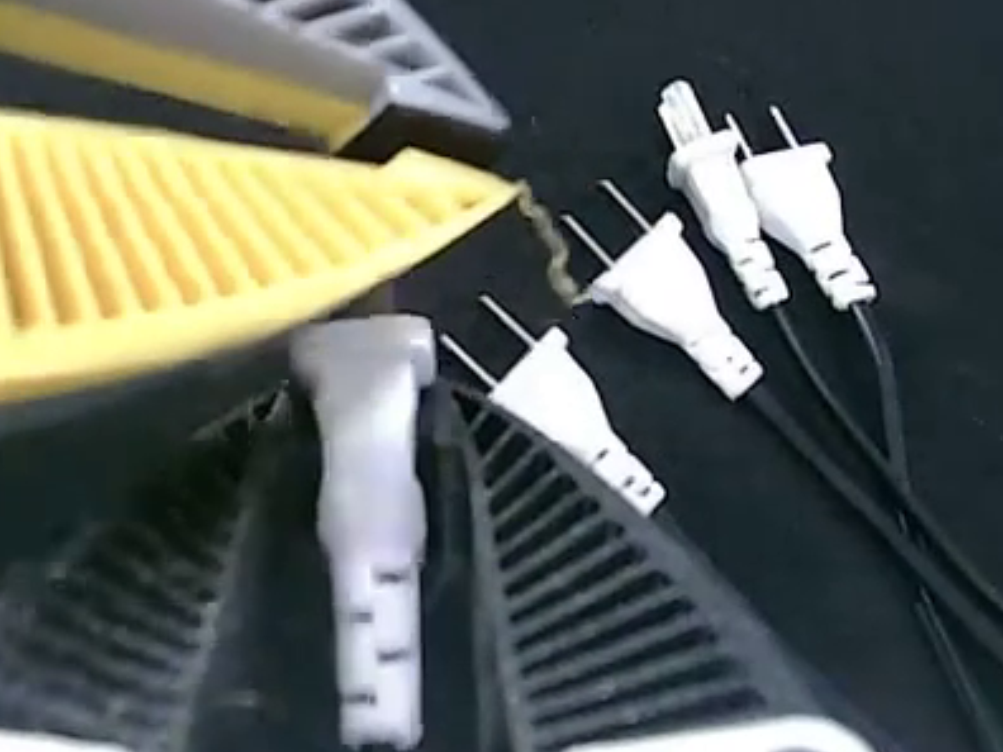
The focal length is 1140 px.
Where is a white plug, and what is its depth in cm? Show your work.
Pixel: (368, 517)
Opposite edges: (363, 320), (363, 745)
Size in the image = 745 - 320 = 425 px
Real size: about 4.4 cm
Distance = focal length * real size / size in the image = 1140 * 4.4 / 425 = 11.8 cm
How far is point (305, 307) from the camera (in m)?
0.10
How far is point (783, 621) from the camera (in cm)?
22.2
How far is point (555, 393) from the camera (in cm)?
22.2
